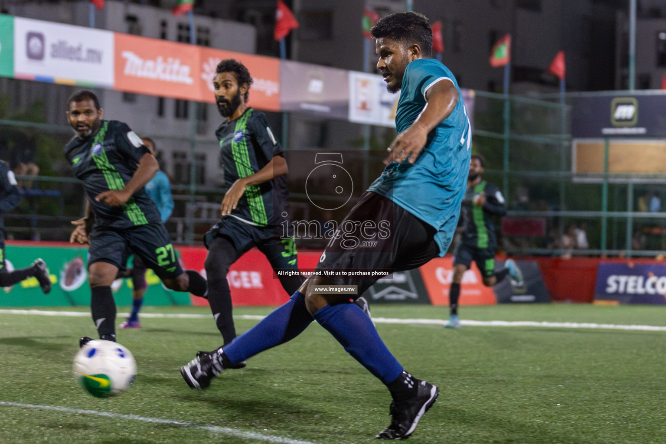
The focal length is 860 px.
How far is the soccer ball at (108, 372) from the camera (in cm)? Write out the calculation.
Edge pixels: (73, 368), (136, 368)
True span ≈ 29.5 cm
Span in the image = 136 − 73 = 63 px
Depth = focal length × true span ÷ span in the image = 860 × 29.5 ÷ 63 = 402.7 cm
